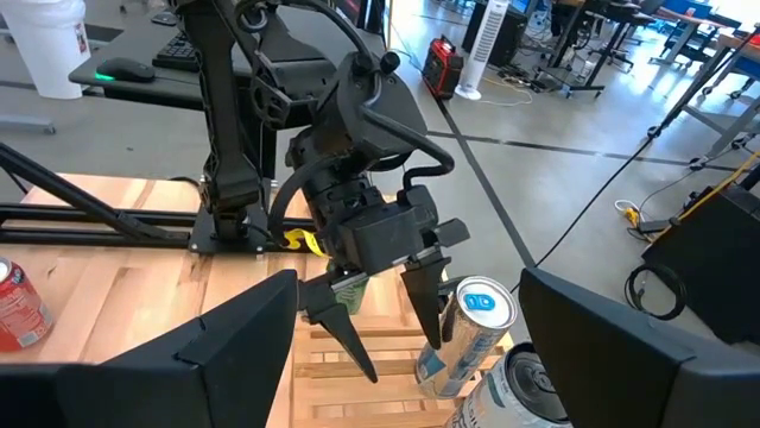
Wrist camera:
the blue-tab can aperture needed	46 mm
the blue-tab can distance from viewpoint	304 mm
